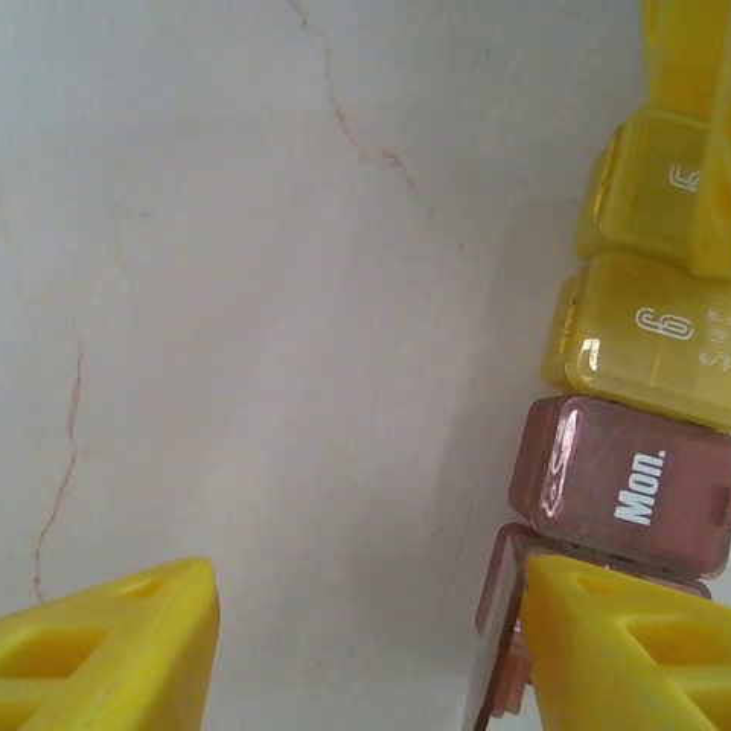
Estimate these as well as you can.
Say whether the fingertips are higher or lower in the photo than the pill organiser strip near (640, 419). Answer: In the photo, the fingertips appear lower than the pill organiser strip near (640, 419).
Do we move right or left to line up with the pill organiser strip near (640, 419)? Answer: Looks like right.
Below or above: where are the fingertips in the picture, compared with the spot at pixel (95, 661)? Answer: The fingertips appear above the spot at pixel (95, 661) in the picture.
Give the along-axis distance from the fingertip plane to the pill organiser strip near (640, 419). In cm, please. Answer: 3.0 cm.
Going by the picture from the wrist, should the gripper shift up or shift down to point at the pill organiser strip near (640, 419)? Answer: Nudge it up.
